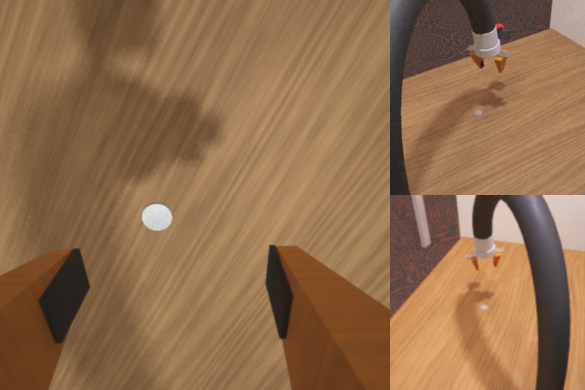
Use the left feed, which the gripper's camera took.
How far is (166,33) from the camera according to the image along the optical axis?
0.181 meters

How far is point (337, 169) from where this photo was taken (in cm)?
21.9

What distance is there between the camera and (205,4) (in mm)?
175

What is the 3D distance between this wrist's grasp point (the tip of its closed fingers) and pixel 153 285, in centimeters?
18.3

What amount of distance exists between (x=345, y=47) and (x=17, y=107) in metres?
0.228

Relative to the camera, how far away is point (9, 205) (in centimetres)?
22.2

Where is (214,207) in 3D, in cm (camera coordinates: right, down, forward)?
(1.7, 1.1, 22.8)

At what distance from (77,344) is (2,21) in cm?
27.1

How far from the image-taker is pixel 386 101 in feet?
0.656

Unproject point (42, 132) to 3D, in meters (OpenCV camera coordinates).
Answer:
(-0.107, -0.044, 0.202)

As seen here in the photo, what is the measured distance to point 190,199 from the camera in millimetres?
224

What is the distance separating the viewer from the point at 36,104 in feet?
0.640

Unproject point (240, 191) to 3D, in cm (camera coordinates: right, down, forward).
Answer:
(3.7, -0.3, 22.3)

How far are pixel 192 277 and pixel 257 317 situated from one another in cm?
8.3

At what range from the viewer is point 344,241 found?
0.803ft

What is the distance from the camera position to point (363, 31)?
18.2 centimetres

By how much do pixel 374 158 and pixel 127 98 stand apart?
19.6 cm

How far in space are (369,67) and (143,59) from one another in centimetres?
15.9

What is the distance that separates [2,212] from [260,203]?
20.2 centimetres
